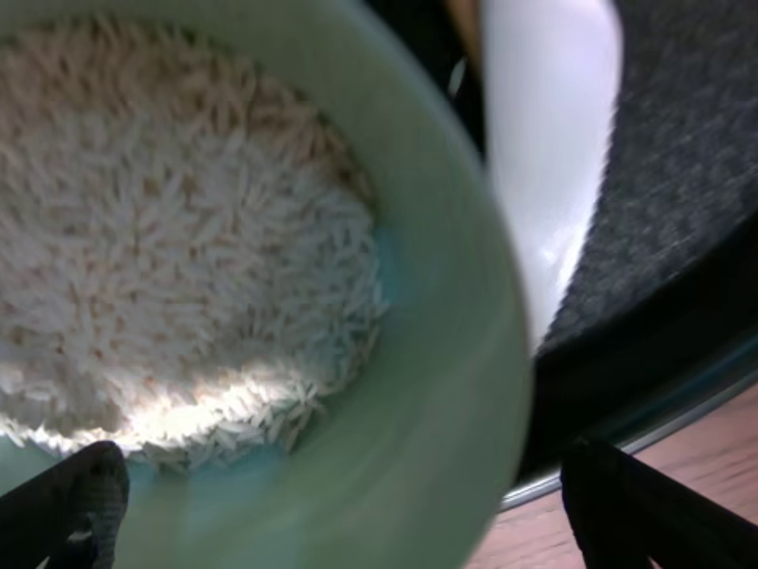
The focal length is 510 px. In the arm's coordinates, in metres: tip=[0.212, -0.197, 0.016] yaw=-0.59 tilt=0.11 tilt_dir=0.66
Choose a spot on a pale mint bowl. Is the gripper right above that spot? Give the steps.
Pale mint bowl: at (379, 498)
Going straight down, the gripper lands at: (341, 442)
Gap right in the image ≈ 0.007 m
Gap up in the image ≈ -0.003 m
Image right, in the arm's axes = (cos(yaw), sin(yaw)) = (cos(-0.59), sin(-0.59)) = (0.831, -0.556)
Image up, in the arm's axes = (-sin(yaw), cos(yaw)) = (0.556, 0.831)
Move = gap right × image right + gap up × image up = 0.007 × (0.831, -0.556) + (-0.003) × (0.556, 0.831) = (0.004, -0.006) m
Goal = tip + move = (0.212, -0.197) + (0.004, -0.006) = (0.216, -0.203) m
Length of the move = √(0.004² + (-0.006)²) = 0.007 m
Lined up (within 0.02 m)? 0.007 < 0.02, so yes
